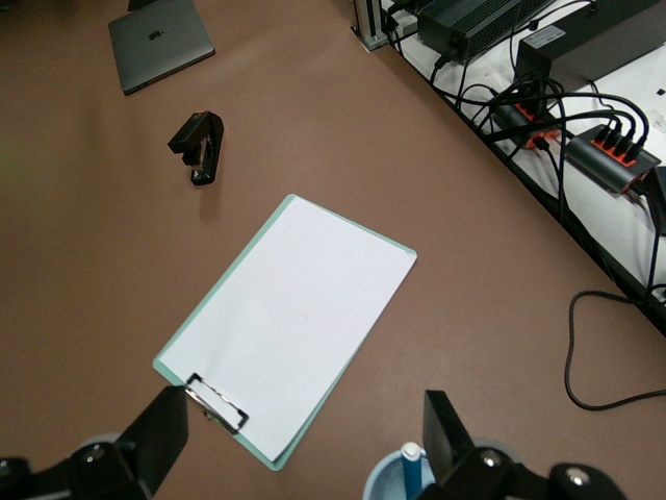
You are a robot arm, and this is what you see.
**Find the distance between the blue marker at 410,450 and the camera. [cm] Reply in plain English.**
The blue marker at 410,450 appears at a camera distance of 31.1 cm.

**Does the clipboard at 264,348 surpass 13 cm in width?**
yes

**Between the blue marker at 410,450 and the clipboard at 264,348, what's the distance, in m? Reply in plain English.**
Taking depth into account, the blue marker at 410,450 and the clipboard at 264,348 are 0.242 m apart.

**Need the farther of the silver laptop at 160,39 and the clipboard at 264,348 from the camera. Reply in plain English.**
Ranking the silver laptop at 160,39 and the clipboard at 264,348 by depth, the farther comes out as the silver laptop.

